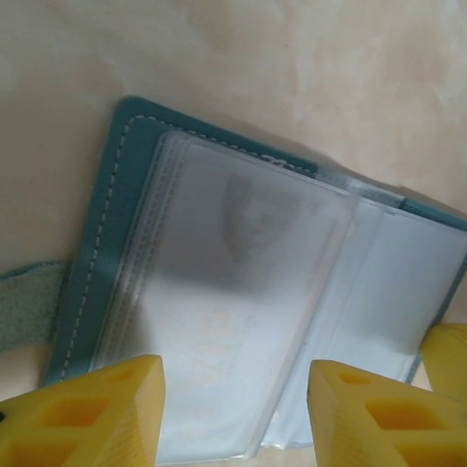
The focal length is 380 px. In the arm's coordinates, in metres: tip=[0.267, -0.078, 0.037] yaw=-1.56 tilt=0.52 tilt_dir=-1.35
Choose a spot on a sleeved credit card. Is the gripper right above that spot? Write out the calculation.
Sleeved credit card: pixel (240, 264)
Where the gripper would land: (203, 335)
Offset right in the image ≈ 0.012 m
Offset up in the image ≈ 0.020 m
Image right, in the arm's axes = (cos(yaw), sin(yaw)) = (cos(-1.56), sin(-1.56)) = (0.011, -1.000)
Image up, in the arm's axes = (-sin(yaw), cos(yaw)) = (1.000, 0.011)
Move = offset right * image right + offset up * image up = 0.012 * (0.011, -1.000) + 0.020 * (1.000, 0.011) = (0.020, -0.012) m
Goal = tip + move = (0.267, -0.078) + (0.020, -0.012) = (0.287, -0.090) m
Length of the move = sqrt(0.020^2 + (-0.012)^2) = 0.023 m
Lined up (within 0.02 m)? 0.023 >= 0.02, so no
